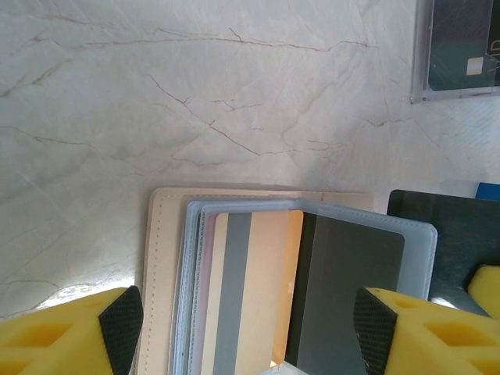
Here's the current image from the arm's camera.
After giving the photo a quarter turn to the right, is the gripper below or above the dark card at (343, 297)? Format: JSON
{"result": "above"}
If the robot turned its wrist camera as little as possible so that the dark card at (343, 297) just slipped out of view, would it turn right or left? Format: JSON
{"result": "left"}
